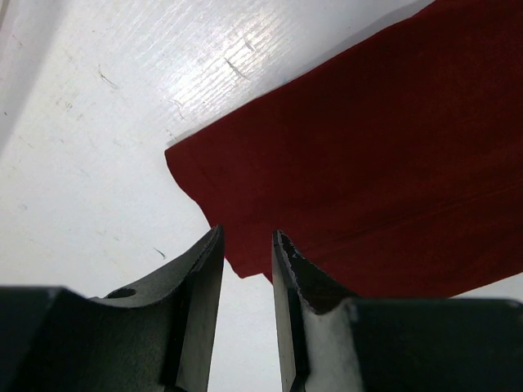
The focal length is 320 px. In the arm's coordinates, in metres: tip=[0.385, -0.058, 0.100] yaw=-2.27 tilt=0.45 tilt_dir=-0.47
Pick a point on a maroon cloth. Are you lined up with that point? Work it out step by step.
Maroon cloth: at (384, 158)
Where the gripper would land: (266, 172)
Error right in the image ≈ 0.079 m
Error up in the image ≈ 0.014 m
Image right, in the arm's axes = (cos(yaw), sin(yaw)) = (cos(-2.27), sin(-2.27)) = (-0.644, -0.765)
Image up, in the arm's axes = (-sin(yaw), cos(yaw)) = (0.765, -0.644)
Move = error right × image right + error up × image up = 0.079 × (-0.644, -0.765) + 0.014 × (0.765, -0.644) = (-0.040, -0.069) m
Target = tip + move = (0.385, -0.058) + (-0.040, -0.069) = (0.345, -0.127) m
Distance to move = √((-0.040)² + (-0.069)²) = 0.080 m
Lined up (within 0.02 m)? 0.080 ≥ 0.02, so no
